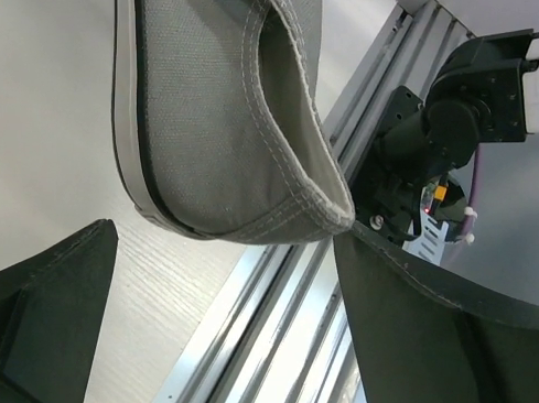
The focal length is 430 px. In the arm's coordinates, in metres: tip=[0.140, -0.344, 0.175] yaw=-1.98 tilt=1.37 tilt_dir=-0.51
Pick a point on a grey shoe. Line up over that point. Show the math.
Grey shoe: pixel (226, 158)
Going straight down, the gripper lands at: (223, 230)
Offset right in the picture ≈ -0.010 m
Offset up in the picture ≈ 0.013 m
Picture right, in the arm's axes = (cos(yaw), sin(yaw)) = (cos(-1.98), sin(-1.98)) = (-0.398, -0.917)
Picture up, in the arm's axes = (-sin(yaw), cos(yaw)) = (0.917, -0.398)
Move = offset right · picture right + offset up · picture up = -0.010 · (-0.398, -0.917) + 0.013 · (0.917, -0.398) = (0.016, 0.004) m
Target = tip + move = (0.140, -0.344) + (0.016, 0.004) = (0.156, -0.340) m
Length of the move = √(0.016² + 0.004²) = 0.016 m
Already lined up (within 0.02 m)? 0.016 < 0.02, so yes
